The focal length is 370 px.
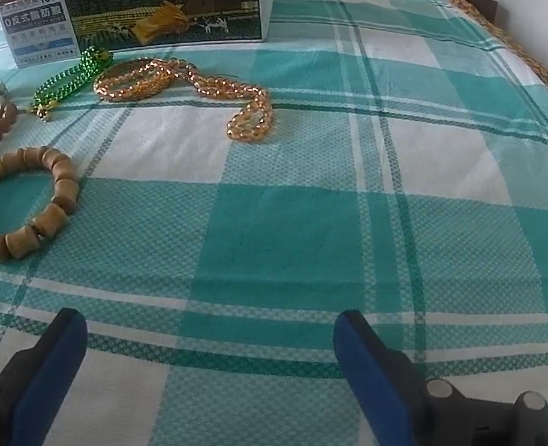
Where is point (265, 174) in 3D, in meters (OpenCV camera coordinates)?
(-0.004, -0.026, 0.199)

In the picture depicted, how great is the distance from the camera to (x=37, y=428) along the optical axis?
0.202ft

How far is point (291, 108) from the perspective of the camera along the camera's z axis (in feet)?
0.798

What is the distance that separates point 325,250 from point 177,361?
81 millimetres

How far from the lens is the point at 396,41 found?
1.107ft

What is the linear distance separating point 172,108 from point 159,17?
12.6 cm

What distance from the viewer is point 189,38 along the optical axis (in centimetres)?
31.1

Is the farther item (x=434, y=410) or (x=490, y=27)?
(x=490, y=27)

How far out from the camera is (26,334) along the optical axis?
0.421 feet

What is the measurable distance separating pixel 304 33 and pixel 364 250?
0.263 m

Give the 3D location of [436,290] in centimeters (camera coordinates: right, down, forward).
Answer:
(7.5, 3.0, 15.5)

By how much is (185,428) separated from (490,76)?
0.382 m

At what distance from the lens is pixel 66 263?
0.506ft

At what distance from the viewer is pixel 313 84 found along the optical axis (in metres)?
0.266

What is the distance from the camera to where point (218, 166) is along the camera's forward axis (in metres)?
0.202

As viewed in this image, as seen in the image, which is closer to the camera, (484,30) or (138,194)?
(138,194)

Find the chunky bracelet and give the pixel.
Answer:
[17,203]

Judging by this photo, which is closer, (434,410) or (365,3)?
(434,410)
